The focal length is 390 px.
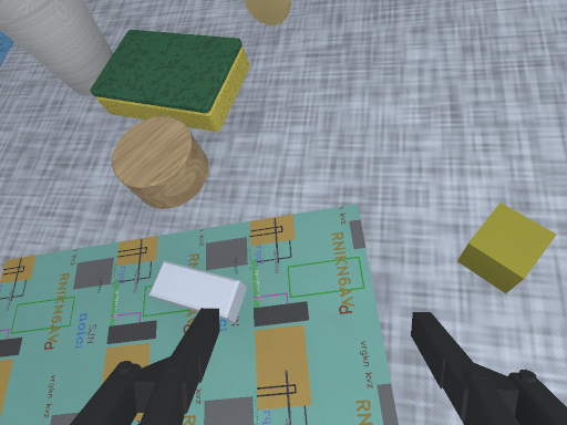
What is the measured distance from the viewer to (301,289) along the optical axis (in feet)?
0.659

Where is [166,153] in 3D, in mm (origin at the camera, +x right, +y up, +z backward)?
(-76, 39, -256)

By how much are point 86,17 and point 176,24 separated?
0.085m

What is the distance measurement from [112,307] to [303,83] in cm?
20.7

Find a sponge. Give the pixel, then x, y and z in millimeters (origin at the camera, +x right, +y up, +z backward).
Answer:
[173,78], at (-82, 101, -293)

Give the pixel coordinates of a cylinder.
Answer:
(161, 162)

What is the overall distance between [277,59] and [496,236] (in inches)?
8.51

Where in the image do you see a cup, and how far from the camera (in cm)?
(59, 38), 29.0 cm

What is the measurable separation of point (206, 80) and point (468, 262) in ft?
0.697

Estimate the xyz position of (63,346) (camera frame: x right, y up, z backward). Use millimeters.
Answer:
(-120, -73, -213)

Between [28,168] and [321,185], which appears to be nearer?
[321,185]

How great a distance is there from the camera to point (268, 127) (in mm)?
291

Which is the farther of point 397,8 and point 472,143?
point 397,8

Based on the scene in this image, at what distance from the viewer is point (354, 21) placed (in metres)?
0.321

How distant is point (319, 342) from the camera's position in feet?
0.617

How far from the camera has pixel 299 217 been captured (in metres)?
0.219

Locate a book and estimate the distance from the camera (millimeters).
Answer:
[258, 360], 190 millimeters

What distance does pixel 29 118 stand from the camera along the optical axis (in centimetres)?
34.9

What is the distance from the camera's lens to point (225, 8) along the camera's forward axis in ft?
1.187

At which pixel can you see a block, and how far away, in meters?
[198, 290], 0.195 meters

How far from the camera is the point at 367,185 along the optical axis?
0.254m

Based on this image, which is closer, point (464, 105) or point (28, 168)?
point (464, 105)
